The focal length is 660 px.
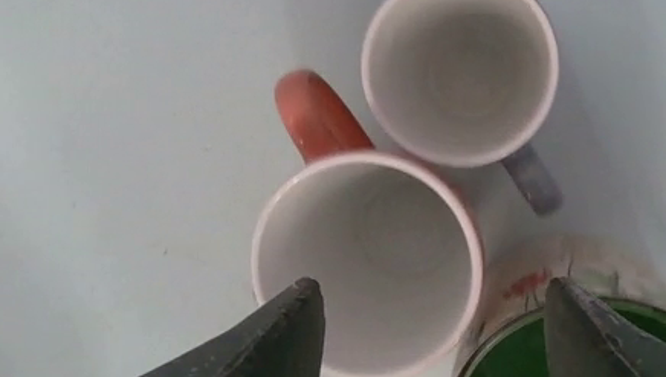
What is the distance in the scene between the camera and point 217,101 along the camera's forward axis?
0.347 m

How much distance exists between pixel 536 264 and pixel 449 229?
0.218 ft

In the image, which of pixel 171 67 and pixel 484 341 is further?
pixel 171 67

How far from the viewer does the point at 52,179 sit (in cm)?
37.6

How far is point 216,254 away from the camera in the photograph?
1.170 ft

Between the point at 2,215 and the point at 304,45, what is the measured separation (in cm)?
19.4

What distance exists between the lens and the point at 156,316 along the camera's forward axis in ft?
1.214

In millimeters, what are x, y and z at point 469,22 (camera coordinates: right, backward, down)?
(62, -292, -75)

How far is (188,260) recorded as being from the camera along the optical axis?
361 mm

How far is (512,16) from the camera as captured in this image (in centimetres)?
23.4

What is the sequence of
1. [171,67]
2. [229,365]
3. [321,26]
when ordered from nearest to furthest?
[229,365]
[321,26]
[171,67]

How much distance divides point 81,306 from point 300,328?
11.34 inches

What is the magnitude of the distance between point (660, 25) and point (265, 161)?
0.202 m

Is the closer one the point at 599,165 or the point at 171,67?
the point at 599,165

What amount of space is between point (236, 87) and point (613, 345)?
27.6cm

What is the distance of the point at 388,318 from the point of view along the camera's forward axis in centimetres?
27.4

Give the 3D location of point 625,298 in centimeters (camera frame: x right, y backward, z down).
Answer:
(9.5, -20.1, 3.6)

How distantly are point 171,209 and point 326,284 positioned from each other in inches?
4.80

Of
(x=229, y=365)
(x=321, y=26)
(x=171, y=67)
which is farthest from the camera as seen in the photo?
(x=171, y=67)

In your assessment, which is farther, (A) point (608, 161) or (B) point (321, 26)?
(B) point (321, 26)

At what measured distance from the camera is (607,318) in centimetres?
10.7

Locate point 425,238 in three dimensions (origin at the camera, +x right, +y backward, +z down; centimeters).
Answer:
(4.6, -32.1, 2.5)

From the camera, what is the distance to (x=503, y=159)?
245 millimetres
